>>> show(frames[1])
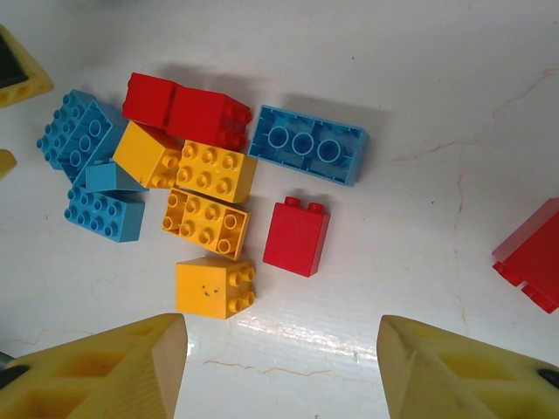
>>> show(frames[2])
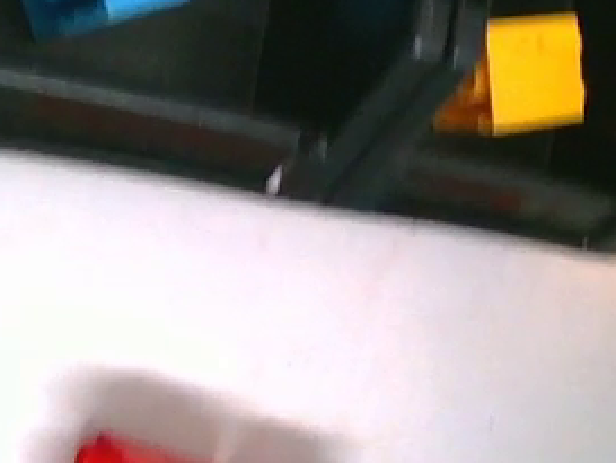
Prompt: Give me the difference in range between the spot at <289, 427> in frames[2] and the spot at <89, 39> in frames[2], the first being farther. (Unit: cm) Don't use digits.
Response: Four centimetres.

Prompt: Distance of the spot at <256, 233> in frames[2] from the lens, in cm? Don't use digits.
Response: Twenty-seven centimetres.

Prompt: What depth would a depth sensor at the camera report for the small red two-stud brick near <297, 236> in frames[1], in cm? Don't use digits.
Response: Twenty centimetres.

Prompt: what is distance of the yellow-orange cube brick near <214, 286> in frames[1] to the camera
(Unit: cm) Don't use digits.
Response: Twenty-one centimetres.

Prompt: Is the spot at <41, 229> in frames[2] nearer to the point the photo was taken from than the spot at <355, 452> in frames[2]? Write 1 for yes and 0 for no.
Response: 1

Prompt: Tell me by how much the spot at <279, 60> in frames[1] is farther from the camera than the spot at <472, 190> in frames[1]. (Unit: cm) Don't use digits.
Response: Four centimetres.

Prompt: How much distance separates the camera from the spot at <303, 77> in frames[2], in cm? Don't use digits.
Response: Twenty-four centimetres.

